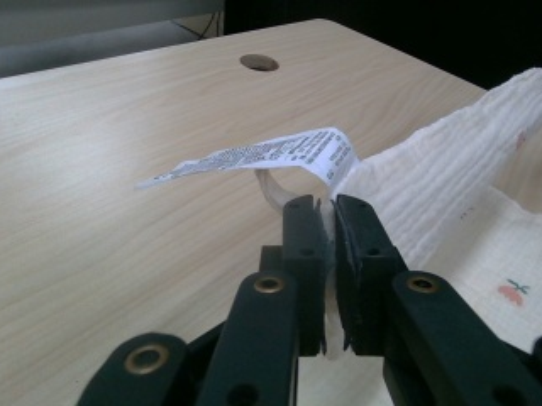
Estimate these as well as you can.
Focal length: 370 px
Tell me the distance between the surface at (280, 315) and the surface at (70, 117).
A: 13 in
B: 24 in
A
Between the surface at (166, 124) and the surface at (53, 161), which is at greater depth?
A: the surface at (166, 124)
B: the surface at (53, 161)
A
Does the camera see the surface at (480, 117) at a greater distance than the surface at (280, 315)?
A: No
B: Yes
B
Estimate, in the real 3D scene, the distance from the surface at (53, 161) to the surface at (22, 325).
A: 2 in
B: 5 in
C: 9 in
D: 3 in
B
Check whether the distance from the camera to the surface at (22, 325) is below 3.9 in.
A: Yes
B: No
B
